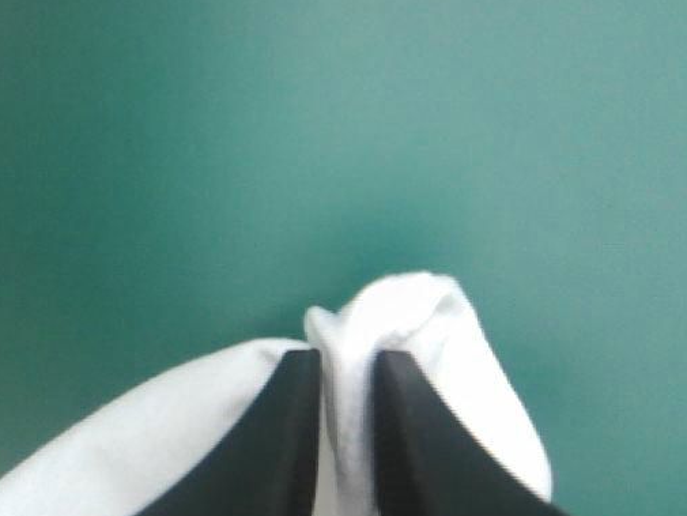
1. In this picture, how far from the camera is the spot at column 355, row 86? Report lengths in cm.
Around 17.7 cm.
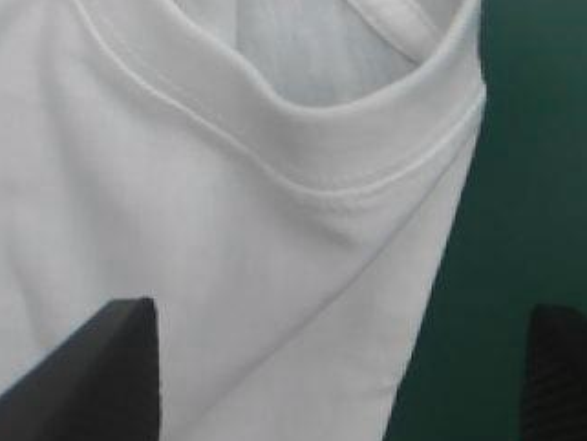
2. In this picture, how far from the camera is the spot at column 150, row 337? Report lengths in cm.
Around 11.8 cm.
